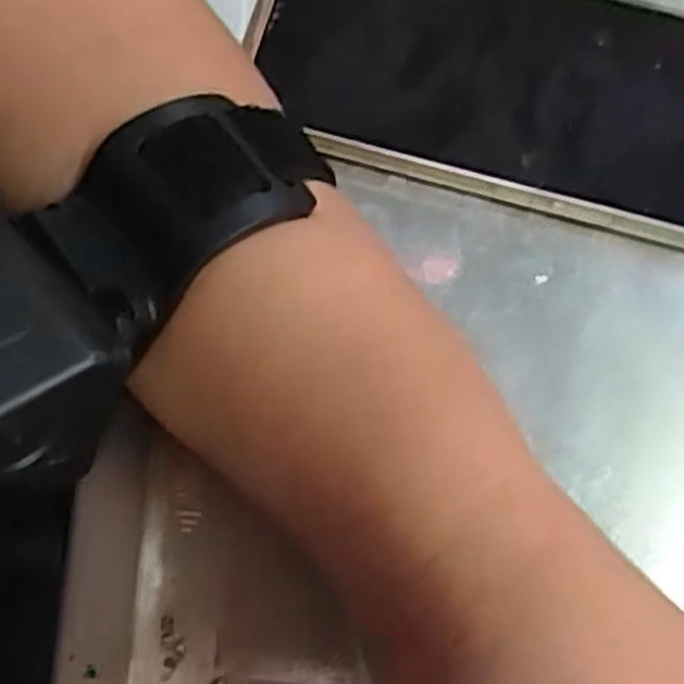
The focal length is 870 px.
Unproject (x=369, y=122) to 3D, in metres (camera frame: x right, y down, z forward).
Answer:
(0.008, -0.064, 0.252)

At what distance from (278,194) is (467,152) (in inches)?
3.55

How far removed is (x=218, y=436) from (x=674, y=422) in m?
0.138

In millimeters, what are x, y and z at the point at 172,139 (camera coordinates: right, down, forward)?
(-35, -42, 181)

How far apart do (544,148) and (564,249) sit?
0.031 meters

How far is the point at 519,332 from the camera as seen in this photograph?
0.248 metres

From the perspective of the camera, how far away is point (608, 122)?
258 mm

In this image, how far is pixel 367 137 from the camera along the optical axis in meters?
0.251

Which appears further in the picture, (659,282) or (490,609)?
(659,282)

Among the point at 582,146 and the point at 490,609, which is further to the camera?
the point at 582,146

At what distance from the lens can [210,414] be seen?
18.2 centimetres

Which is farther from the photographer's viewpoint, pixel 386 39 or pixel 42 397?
pixel 386 39

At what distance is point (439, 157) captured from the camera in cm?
25.1

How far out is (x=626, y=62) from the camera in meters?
0.263

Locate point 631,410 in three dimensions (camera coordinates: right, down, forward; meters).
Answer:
(0.083, 0.020, 0.249)

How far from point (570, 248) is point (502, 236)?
0.020 metres

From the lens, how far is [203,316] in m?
0.176

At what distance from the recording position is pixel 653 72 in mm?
262

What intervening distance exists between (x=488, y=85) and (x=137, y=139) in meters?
0.121

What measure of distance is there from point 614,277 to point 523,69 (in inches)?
2.73

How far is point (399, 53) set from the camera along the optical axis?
0.259 meters
